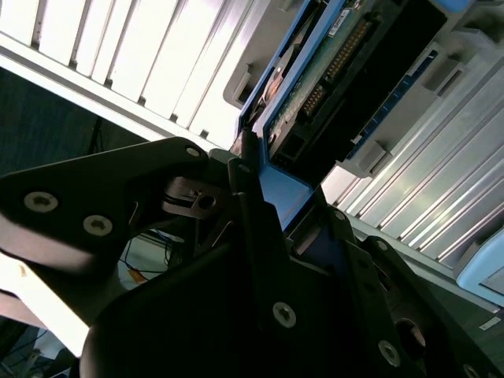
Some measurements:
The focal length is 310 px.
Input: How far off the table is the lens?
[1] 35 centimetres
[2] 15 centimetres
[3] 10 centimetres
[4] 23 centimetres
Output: 1
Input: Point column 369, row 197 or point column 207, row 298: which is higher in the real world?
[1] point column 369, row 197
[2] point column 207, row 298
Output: 2
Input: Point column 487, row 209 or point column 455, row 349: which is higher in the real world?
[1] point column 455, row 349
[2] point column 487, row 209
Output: 1
